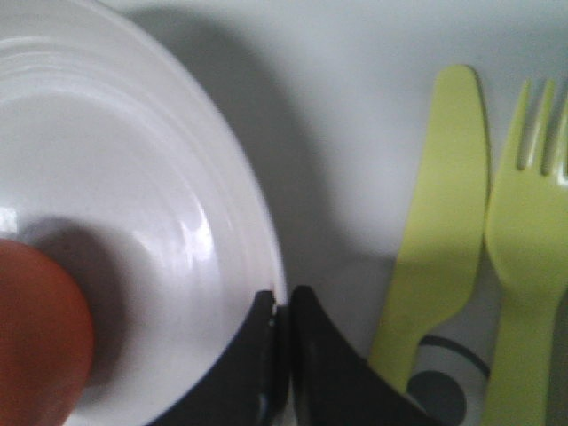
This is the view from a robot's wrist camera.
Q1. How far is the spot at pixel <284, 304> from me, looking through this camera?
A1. Around 105mm

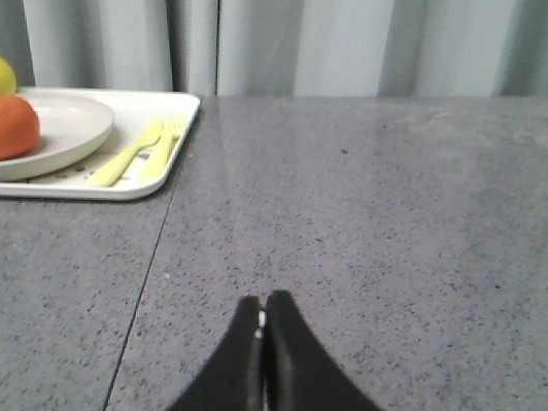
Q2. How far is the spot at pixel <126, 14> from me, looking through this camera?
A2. Around 661mm

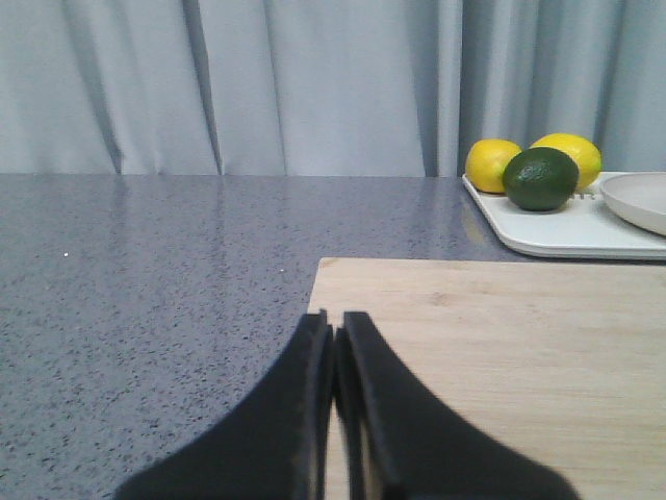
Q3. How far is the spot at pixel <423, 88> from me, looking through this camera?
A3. Around 670mm

